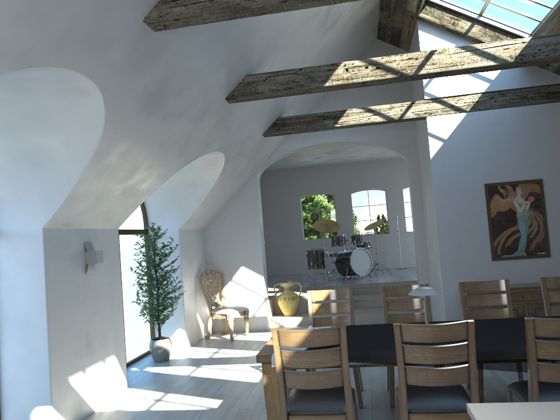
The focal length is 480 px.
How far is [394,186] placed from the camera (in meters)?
13.1

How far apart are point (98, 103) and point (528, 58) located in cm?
398

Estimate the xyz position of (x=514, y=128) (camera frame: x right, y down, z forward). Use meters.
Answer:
(3.17, -1.11, 6.56)

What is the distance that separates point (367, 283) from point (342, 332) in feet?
23.3

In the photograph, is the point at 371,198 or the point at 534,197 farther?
the point at 371,198

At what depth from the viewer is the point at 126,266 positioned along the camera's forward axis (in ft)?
22.1

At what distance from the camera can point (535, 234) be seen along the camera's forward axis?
254 inches

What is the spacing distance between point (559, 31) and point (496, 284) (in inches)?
122

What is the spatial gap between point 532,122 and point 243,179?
4.38 m

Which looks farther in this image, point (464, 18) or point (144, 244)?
point (144, 244)

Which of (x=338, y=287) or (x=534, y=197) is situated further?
(x=338, y=287)

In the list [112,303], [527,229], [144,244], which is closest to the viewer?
[112,303]

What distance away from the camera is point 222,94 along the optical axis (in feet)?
16.7

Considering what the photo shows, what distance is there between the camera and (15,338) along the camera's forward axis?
4248 mm

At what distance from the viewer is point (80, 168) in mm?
4087

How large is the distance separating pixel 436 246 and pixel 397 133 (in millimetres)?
2181

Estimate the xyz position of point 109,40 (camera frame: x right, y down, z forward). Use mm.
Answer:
(-1111, -1104, 3152)

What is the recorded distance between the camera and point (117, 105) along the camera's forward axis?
3768 millimetres

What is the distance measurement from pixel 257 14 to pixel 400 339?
7.61ft

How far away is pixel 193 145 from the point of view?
5.48 metres

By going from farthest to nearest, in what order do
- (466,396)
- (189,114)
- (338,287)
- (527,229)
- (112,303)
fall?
(338,287) > (527,229) > (112,303) > (189,114) > (466,396)

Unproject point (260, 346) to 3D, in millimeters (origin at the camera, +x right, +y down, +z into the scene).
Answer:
(-285, 2002, 7116)

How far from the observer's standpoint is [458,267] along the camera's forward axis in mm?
6608
